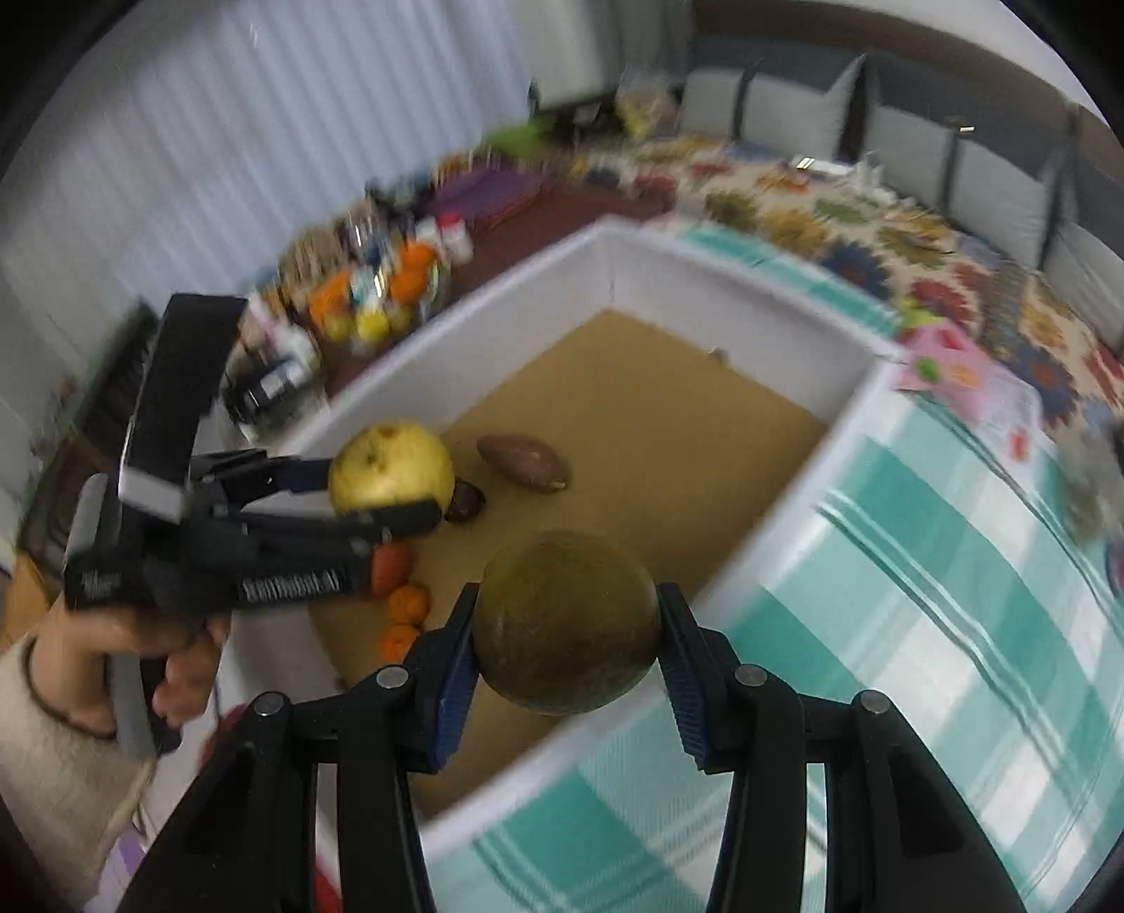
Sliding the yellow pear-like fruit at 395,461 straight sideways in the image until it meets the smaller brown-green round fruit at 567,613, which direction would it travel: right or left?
right

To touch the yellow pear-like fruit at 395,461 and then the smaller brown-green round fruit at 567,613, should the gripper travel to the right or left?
right

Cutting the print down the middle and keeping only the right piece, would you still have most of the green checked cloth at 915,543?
yes

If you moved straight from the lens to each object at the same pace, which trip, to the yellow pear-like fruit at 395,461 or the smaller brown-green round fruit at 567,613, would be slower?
the yellow pear-like fruit

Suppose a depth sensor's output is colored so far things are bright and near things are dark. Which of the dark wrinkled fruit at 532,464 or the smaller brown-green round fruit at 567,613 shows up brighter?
the dark wrinkled fruit

